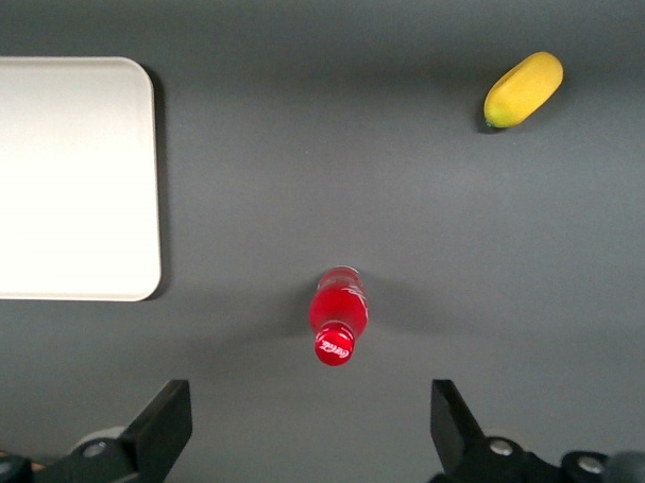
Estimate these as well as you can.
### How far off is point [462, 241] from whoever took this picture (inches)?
17.8 inches

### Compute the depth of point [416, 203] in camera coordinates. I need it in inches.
17.8 inches

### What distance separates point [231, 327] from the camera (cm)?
47.8 centimeters

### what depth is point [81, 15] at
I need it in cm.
44.8 centimeters

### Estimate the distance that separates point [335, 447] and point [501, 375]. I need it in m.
0.214 meters

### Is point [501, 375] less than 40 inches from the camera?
yes

